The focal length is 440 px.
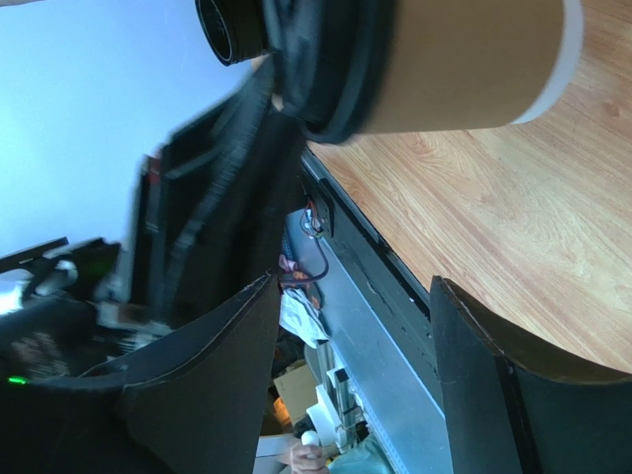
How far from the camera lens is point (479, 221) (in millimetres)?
319

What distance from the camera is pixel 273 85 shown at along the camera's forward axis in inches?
7.08

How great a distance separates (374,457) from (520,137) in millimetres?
1069

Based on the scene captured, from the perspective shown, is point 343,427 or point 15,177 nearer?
point 15,177

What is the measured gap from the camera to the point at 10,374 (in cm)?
22.0

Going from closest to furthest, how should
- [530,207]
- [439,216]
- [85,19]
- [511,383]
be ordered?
1. [511,383]
2. [530,207]
3. [439,216]
4. [85,19]

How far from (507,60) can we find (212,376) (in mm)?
138

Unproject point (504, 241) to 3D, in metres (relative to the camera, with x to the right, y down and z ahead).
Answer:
(0.133, 0.003, 0.299)

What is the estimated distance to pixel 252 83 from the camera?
19.5 cm

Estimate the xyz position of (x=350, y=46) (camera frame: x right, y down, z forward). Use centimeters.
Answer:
(1.0, -5.7, 13.1)

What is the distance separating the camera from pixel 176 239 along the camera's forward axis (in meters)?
0.207

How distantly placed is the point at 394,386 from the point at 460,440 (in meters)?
0.607

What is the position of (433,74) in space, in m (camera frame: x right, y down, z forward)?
(0.039, -0.053, 0.140)

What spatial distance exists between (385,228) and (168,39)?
594mm

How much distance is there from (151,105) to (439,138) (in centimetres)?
72.6

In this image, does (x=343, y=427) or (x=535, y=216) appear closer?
(x=535, y=216)

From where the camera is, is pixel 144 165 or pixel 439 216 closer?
pixel 144 165

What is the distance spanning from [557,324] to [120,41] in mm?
838

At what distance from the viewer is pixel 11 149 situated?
2.855 ft

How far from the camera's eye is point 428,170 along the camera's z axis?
362 mm

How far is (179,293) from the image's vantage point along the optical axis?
7.54 inches

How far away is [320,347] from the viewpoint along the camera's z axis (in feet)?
3.587

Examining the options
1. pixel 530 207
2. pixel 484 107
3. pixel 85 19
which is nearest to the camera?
pixel 484 107
